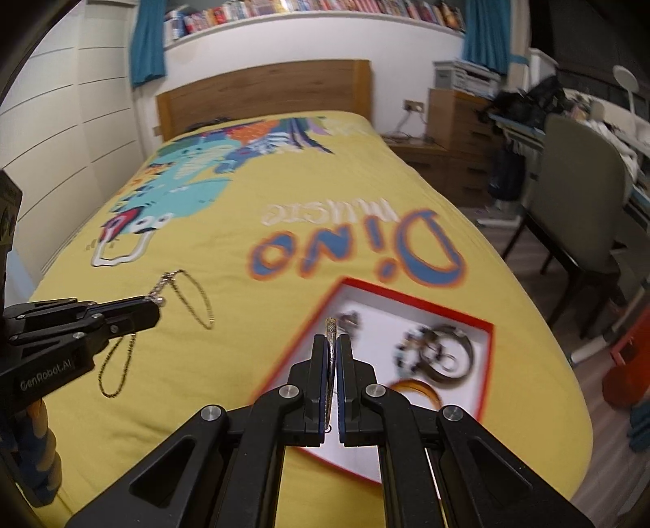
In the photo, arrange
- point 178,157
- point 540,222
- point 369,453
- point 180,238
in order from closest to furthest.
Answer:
point 369,453 → point 180,238 → point 540,222 → point 178,157

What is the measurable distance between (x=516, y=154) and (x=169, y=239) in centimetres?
181.1

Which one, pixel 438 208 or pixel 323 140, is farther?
pixel 323 140

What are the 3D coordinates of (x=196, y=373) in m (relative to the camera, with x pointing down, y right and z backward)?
(0.116, -0.161, -0.254)

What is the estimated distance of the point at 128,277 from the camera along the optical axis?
0.385 metres

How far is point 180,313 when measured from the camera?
0.321 meters

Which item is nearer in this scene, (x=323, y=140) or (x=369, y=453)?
(x=369, y=453)

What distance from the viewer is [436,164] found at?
142.2 cm

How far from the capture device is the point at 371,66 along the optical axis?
4.132 feet

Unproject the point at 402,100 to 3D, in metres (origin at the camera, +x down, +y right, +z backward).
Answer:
(-1.297, 0.528, -1.451)

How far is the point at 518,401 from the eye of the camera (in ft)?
0.669

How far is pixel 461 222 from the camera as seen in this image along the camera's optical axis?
50.4cm

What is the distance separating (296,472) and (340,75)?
6.191 feet

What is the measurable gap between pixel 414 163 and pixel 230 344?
1.545 m

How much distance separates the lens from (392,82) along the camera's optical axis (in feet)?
4.422

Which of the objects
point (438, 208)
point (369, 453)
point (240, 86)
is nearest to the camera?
point (369, 453)

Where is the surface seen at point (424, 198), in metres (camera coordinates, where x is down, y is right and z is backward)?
(-0.196, 0.234, -0.574)

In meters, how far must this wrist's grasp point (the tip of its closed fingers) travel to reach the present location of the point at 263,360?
0.175

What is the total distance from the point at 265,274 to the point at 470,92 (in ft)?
5.676

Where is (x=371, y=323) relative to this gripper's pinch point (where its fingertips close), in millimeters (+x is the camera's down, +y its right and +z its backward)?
(22, 49, -178)

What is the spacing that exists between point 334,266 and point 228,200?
393 millimetres

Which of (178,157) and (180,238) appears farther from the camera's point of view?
(178,157)

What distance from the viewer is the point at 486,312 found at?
12.09 inches

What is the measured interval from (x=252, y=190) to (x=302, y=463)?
0.637m

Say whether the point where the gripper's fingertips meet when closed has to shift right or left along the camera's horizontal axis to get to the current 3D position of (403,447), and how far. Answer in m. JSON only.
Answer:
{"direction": "right", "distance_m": 0.018}

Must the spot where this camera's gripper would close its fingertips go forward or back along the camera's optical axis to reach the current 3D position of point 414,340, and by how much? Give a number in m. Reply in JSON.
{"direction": "forward", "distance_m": 0.149}

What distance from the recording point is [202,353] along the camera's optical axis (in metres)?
0.275
